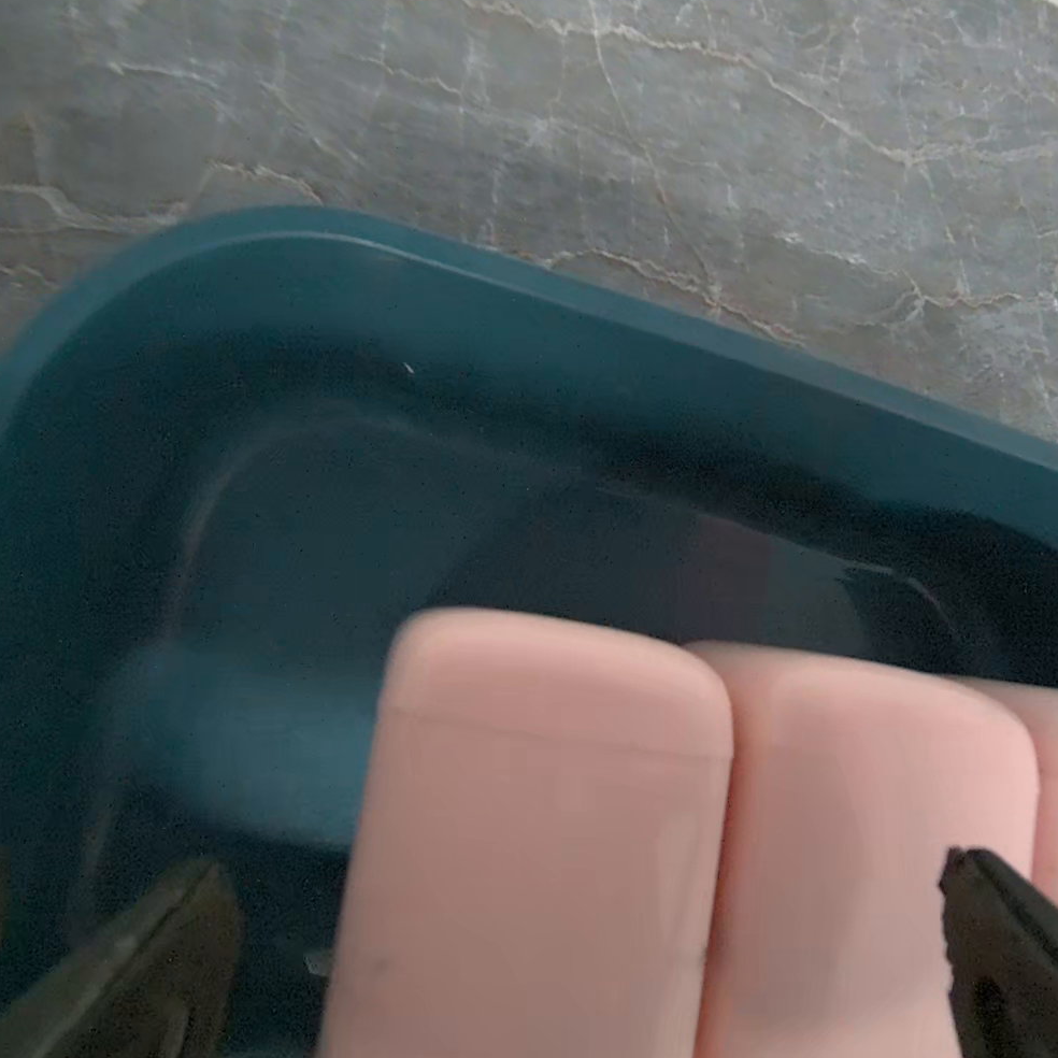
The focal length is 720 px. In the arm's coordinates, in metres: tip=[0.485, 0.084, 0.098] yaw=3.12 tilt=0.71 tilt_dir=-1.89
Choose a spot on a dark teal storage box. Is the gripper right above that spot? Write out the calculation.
Dark teal storage box: at (319, 425)
Going straight down, the gripper lands at: (570, 898)
Offset right in the image ≈ -0.048 m
Offset up in the image ≈ 0.083 m
Image right, in the arm's axes = (cos(yaw), sin(yaw)) = (cos(3.12), sin(3.12)) = (-1.000, 0.022)
Image up, in the arm's axes = (-sin(yaw), cos(yaw)) = (-0.022, -1.000)
Move = offset right × image right + offset up × image up = -0.048 × (-1.000, 0.022) + 0.083 × (-0.022, -1.000) = (0.046, -0.084) m
Target = tip + move = (0.485, 0.084) + (0.046, -0.084) = (0.531, 0.000) m
Length of the move = √(0.046² + (-0.084)²) = 0.096 m
Lined up (within 0.02 m)? 0.096 ≥ 0.02, so no
